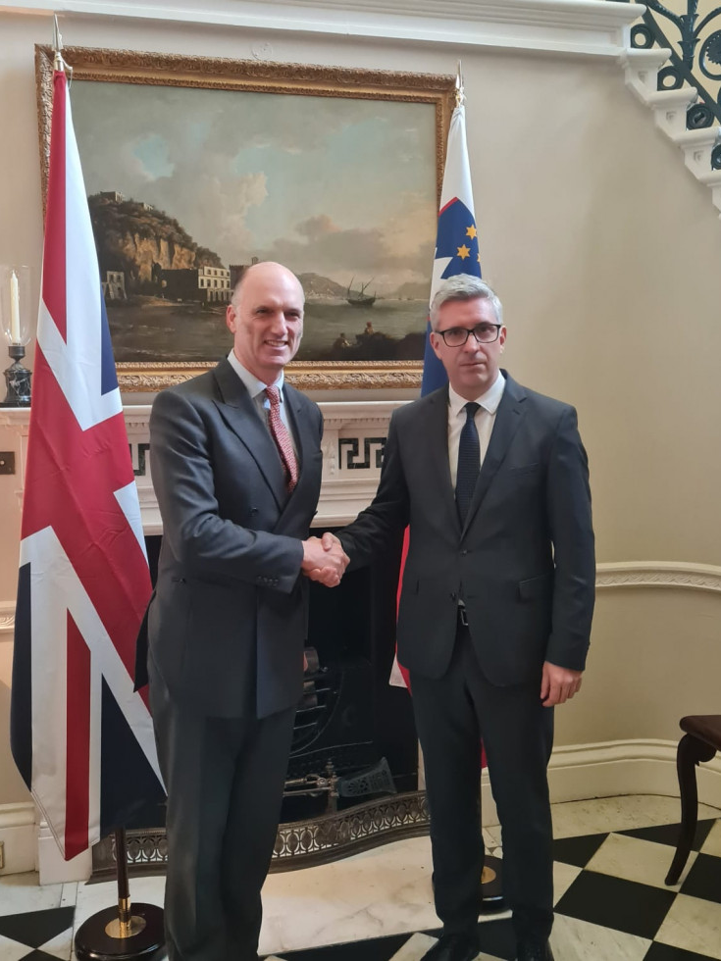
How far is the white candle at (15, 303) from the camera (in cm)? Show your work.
Edges: (14, 271), (14, 343)
Actual span ~ 21.9 cm
Span in pixels = 343 - 271 = 72 px
Focal length ~ 840 px
Distance = focal length * actual span / span in pixels = 840 * 21.9 / 72 = 255.5 cm
